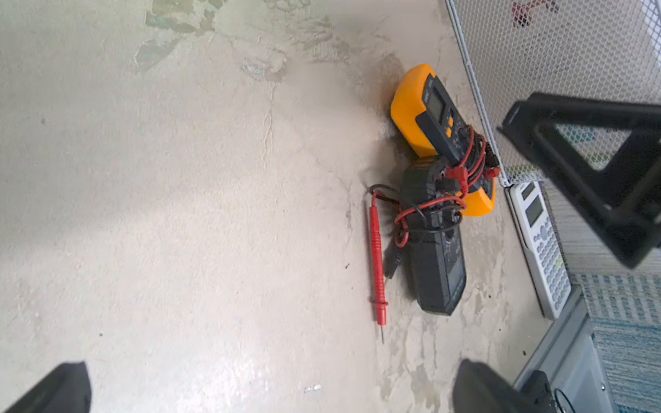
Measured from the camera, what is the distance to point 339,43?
331 mm

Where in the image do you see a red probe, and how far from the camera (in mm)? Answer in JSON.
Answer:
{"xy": [379, 258], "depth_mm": 326}

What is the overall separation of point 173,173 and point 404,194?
184 millimetres

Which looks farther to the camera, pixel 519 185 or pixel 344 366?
pixel 519 185

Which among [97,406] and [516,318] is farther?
[516,318]

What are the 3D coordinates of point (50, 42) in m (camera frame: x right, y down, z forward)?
(-0.145, -0.079, 0.172)

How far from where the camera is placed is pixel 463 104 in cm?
48.0

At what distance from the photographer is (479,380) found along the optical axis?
0.320 feet

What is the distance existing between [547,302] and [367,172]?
1.125ft

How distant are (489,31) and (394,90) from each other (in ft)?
0.582

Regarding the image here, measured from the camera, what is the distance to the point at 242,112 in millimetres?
254

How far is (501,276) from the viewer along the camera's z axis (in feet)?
1.606

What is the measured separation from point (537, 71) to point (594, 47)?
0.052 m

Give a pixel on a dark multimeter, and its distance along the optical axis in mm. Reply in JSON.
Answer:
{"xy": [439, 258], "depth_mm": 326}

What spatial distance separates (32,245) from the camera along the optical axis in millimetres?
164

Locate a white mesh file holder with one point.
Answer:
(556,26)

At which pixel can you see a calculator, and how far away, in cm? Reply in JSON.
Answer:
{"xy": [542, 241], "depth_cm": 55.0}

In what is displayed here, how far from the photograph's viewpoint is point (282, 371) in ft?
0.853

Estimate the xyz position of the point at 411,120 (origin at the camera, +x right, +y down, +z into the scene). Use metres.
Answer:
(0.068, -0.073, 0.347)

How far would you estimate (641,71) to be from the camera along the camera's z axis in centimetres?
40.7

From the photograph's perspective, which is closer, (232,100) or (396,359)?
(232,100)
